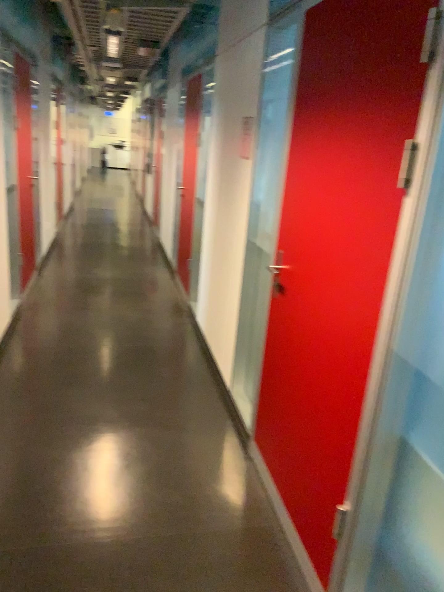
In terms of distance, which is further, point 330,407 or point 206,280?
point 206,280

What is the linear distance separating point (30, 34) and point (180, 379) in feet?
9.20

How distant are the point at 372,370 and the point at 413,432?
7.9 inches

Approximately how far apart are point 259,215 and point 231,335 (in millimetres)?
1043

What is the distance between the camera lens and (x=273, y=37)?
8.24 feet

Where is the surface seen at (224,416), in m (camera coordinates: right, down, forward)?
(0.02, 0.76, 2.94)

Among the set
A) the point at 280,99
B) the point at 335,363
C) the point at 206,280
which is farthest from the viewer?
the point at 206,280

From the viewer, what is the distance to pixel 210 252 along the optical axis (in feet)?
11.0

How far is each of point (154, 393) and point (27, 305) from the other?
1865 millimetres

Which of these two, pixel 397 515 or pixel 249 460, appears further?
pixel 249 460

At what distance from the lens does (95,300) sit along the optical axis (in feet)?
15.3

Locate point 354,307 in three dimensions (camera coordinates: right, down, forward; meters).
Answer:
(0.42, 0.06, 1.54)

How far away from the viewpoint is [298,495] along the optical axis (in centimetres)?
203

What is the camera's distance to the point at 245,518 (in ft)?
7.07

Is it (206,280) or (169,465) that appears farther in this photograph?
(206,280)

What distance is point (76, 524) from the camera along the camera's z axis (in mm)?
2033

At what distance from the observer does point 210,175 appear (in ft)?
11.0

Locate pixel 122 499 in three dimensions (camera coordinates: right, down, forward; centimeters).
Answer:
(-44, 94, 219)

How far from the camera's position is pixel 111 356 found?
358 centimetres

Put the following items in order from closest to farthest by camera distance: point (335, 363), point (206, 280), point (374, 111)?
point (374, 111) < point (335, 363) < point (206, 280)

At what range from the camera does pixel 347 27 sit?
1.59m

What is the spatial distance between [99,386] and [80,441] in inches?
23.7

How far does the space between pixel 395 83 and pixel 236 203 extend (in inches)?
70.1
